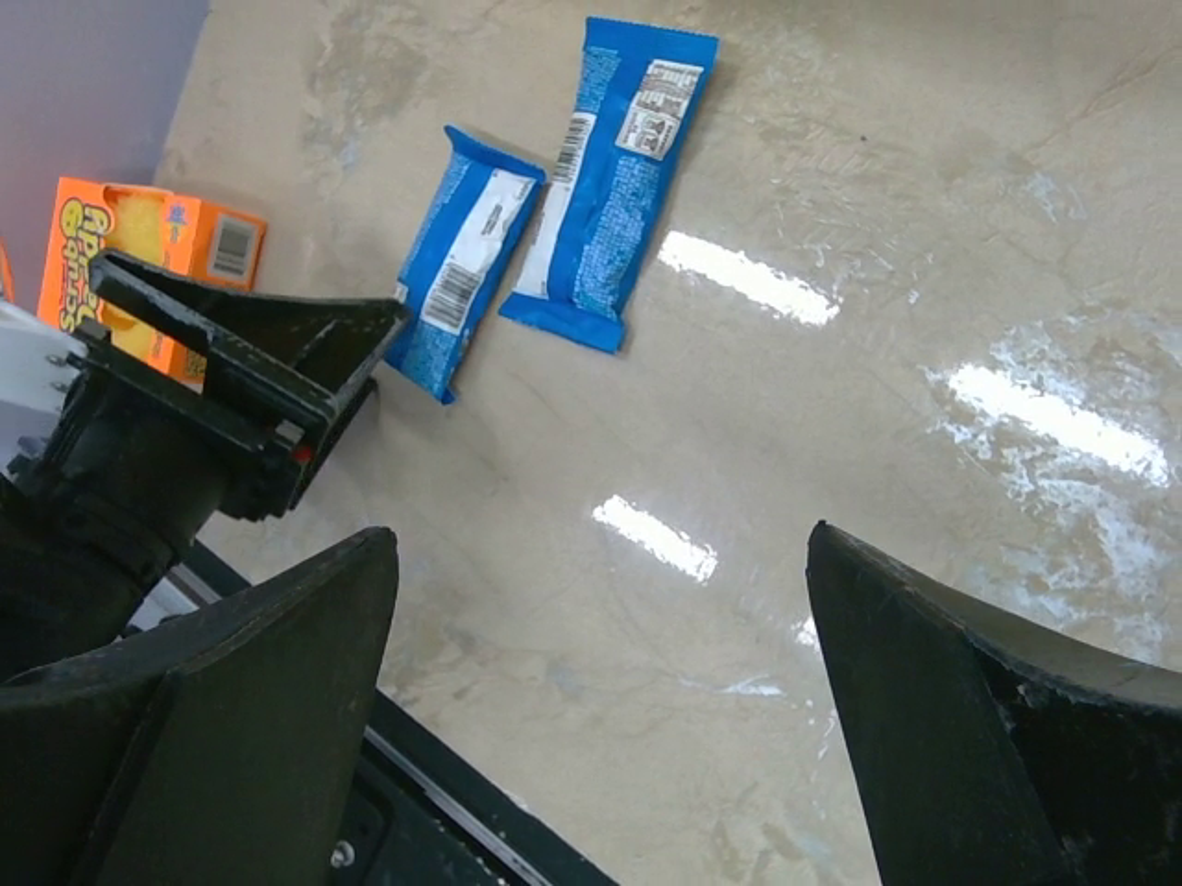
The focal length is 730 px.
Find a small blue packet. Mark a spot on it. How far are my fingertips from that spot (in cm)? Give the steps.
Where the fingertips would meet: at (598, 541), depth ≈ 14.9 cm
Small blue packet: at (486, 198), depth ≈ 34.1 cm
Forward = object depth − fingertip depth = 34.1 − 14.9 = 19.2 cm
Right of the fingertips ≈ -5.5 cm
Down from the fingertips ≈ -13.8 cm
Total distance = √(forward² + right² + down²) = √(19.2² + (-5.5)² + (-13.8)²) = 24.3 cm
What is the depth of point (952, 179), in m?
0.280
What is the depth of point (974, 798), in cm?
8.1
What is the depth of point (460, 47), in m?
0.372
